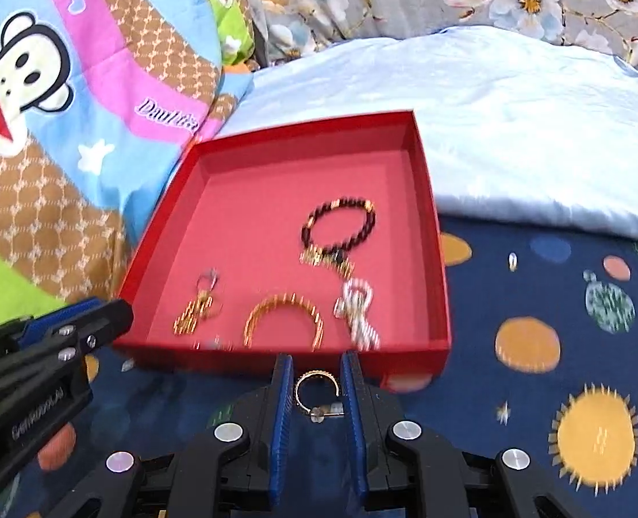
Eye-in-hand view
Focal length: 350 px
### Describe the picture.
A black gripper holds a gold-colored ring in front of a shallow red box of jewelry, on a dark blue patterned sheet with other colorful bedding around it.

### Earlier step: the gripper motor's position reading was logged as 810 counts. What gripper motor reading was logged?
The logged reading was 810 counts.

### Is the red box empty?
No, there are several pieces of jewelry in it.

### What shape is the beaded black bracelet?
It is roughly a round ring.

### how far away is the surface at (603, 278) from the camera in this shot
About 9.2 in from the camera.

